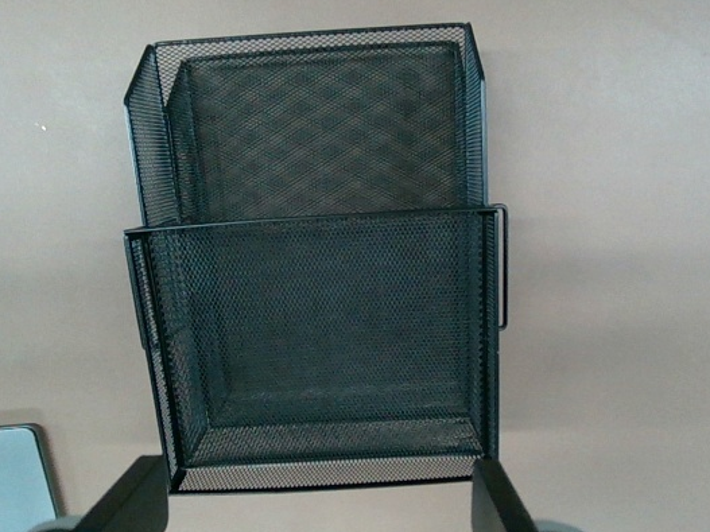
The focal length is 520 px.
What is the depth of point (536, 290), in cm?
50.3
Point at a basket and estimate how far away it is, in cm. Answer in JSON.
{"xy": [321, 348], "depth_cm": 51.4}
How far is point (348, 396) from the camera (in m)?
0.52
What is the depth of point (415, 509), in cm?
55.9
